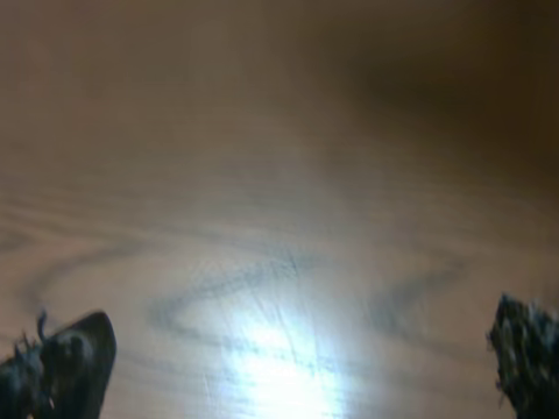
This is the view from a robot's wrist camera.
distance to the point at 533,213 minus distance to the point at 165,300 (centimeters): -4.1
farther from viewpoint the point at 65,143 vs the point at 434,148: point at 65,143
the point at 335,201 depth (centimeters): 22.1
